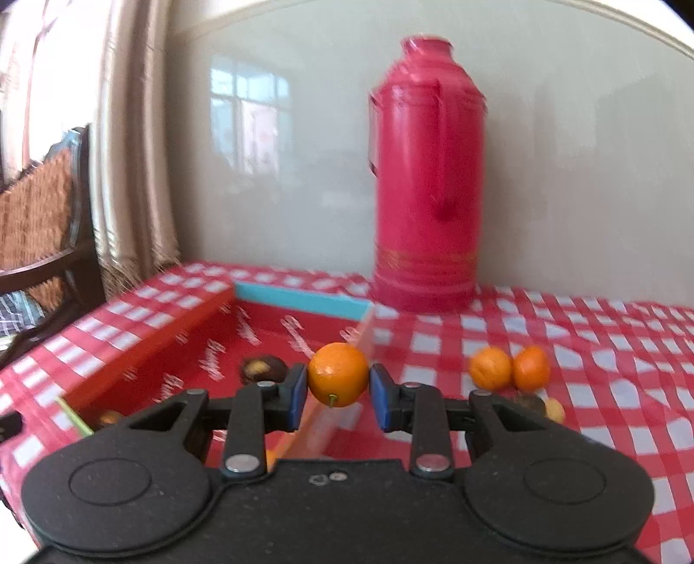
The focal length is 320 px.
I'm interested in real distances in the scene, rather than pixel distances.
A straight line from pixel <213, 112> to pixel <381, 122> would be 370 millimeters long.
The distance from pixel <400, 252> to pixel <136, 344> is 282 millimeters.
The estimated depth of pixel <86, 339> from the camera is 307 millimeters.
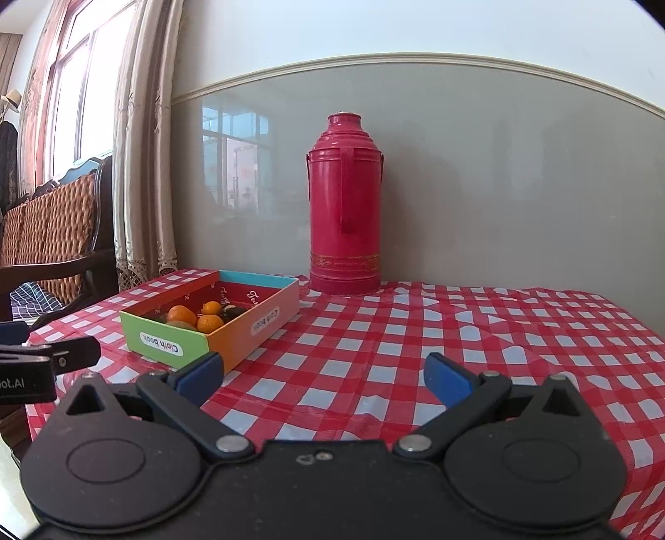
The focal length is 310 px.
A straight line from pixel <258, 292> to pixel <103, 335> would be 258 millimeters long.
The distance from pixel <246, 211> to pixel <162, 301> is 396 millimeters.
The estimated depth of pixel <258, 292> from the camera is 493 millimeters.
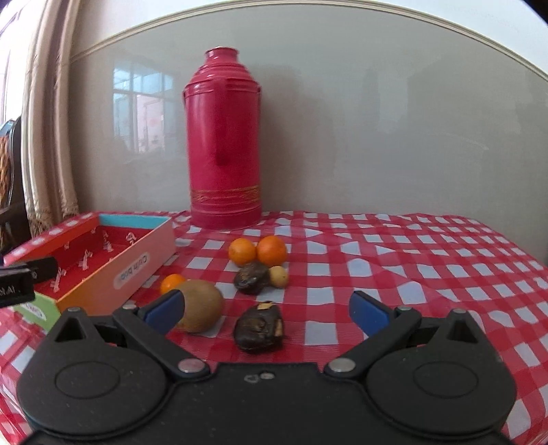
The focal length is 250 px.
A straight line from pixel <243, 419> to pixel <274, 246> would be 265 millimeters long.
The distance from pixel <304, 157> to pixel <110, 86> is 549 millimeters.
The estimated depth of pixel <274, 246> from the camera is 304 millimeters.
